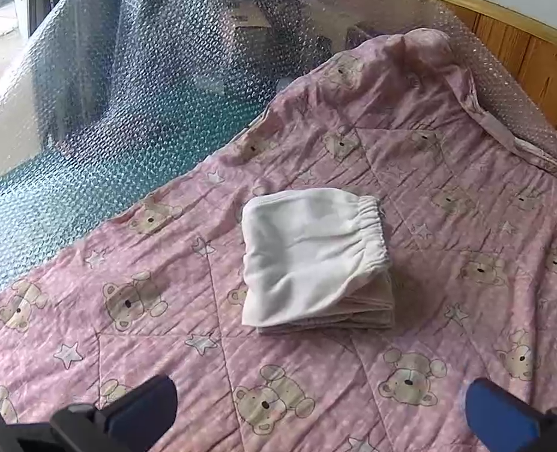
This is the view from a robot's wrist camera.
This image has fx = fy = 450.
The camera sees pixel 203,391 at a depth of 357 mm.
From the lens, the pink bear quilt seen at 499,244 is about 510 mm away.
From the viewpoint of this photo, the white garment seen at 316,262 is 392 mm away.
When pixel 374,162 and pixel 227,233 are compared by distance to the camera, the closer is pixel 227,233.
